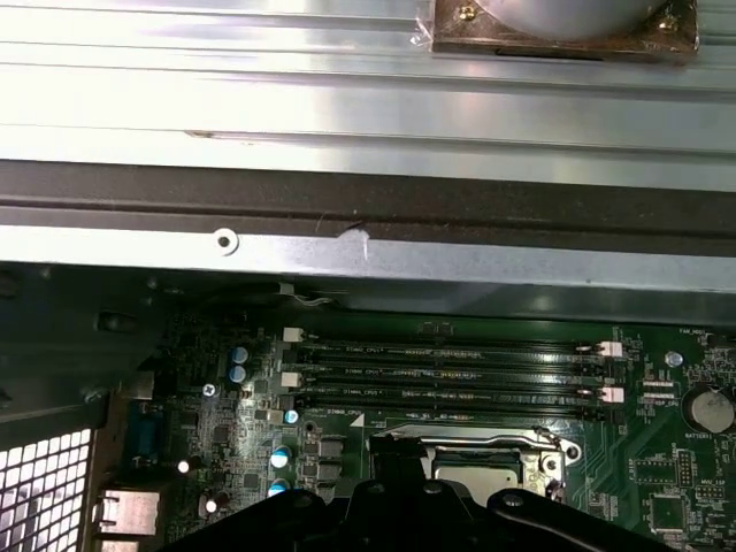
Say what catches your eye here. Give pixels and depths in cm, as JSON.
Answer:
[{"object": "socket", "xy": [477, 461], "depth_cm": 21.1}]

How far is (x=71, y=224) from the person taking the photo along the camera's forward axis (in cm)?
8.1

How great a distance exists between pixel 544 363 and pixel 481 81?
0.165 m

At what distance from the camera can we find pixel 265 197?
8.0cm

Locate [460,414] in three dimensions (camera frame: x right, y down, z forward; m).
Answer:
(0.045, 0.064, 0.219)

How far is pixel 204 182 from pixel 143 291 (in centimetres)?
9.6

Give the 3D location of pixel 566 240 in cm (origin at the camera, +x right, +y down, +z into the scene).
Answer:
(3.5, -0.7, 8.0)

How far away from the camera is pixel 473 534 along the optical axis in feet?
0.295

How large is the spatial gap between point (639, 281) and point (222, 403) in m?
0.194

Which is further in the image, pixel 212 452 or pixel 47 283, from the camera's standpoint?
pixel 212 452

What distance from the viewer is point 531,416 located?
219 mm

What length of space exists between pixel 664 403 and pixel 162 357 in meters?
0.247

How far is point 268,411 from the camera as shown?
0.220 meters

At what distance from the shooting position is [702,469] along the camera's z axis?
216 millimetres

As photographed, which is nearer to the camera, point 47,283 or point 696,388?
point 47,283

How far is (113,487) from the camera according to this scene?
18.9cm

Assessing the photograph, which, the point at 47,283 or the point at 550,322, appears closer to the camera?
the point at 47,283

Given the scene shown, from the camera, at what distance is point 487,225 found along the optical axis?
8.0 cm
